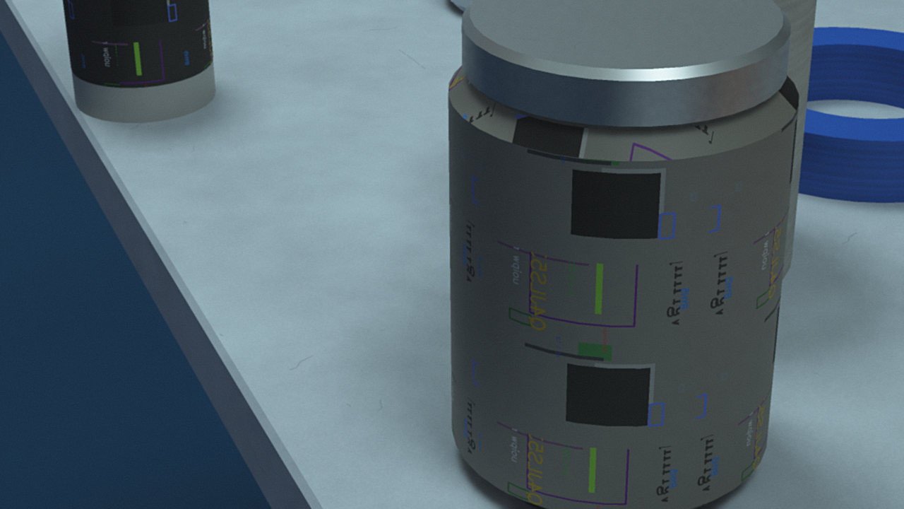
The distance from the camera to the spot at (44,158) minus the distance to the spot at (760,460) comes out to 2.43 m.
Of the two, the jar @ (618,245) and the spot at (352,408), the farther is the spot at (352,408).
A string stretched from the jar @ (618,245) to the spot at (463,225) would measure 0.04 m.
A string stretched from the spot at (44,158) to the spot at (498,223) would measure 2.58 m.
The depth of the spot at (494,481) is 0.44 m.
In camera coordinates, the spot at (880,315) has a depth of 0.52 m.
Between the spot at (880,315) and the spot at (352,408), the distance is 0.17 m.
The spot at (498,223) is at a depth of 0.40 m.
